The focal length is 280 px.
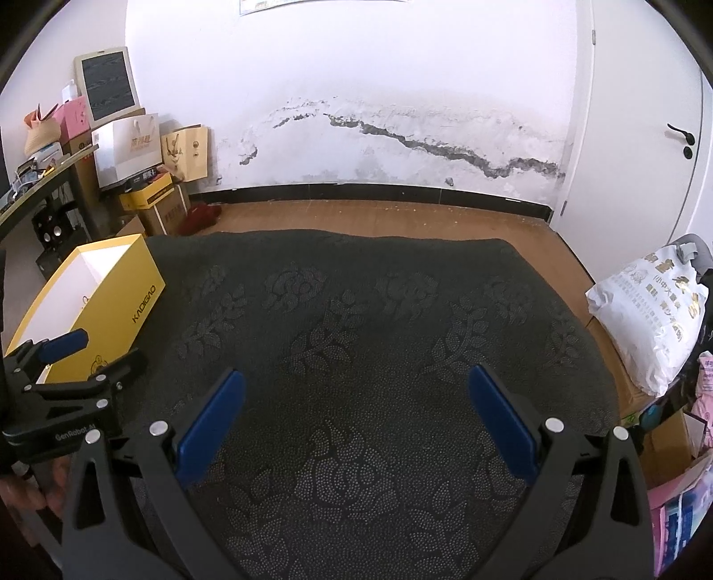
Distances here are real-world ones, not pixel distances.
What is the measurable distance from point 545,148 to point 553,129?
0.497ft

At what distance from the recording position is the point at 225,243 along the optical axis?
481mm

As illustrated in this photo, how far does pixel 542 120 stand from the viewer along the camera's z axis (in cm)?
110.7

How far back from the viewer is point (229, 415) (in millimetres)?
92

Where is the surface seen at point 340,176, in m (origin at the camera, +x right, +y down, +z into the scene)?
(-0.105, -0.696, 1.530)

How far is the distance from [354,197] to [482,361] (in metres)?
1.483

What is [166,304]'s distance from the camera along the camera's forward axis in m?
0.362

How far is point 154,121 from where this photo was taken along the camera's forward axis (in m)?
1.006

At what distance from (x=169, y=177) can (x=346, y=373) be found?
1.553m

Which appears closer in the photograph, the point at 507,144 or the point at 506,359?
the point at 506,359

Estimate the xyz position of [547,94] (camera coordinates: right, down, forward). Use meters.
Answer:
(1.113, -1.162, 0.981)

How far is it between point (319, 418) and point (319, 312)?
0.472 ft

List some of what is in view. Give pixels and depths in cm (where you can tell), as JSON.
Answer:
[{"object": "door", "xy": [646, 134]}, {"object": "wall", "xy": [379, 89], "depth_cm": 116.0}, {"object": "box", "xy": [125, 308], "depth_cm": 28.5}, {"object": "cloth", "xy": [379, 335], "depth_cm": 32.7}]

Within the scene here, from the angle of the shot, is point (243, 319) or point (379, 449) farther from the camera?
point (243, 319)

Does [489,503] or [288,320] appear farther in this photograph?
[288,320]

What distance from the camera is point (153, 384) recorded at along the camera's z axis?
0.849 ft

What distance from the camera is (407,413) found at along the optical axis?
0.830 ft

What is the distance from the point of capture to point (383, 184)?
5.059 feet
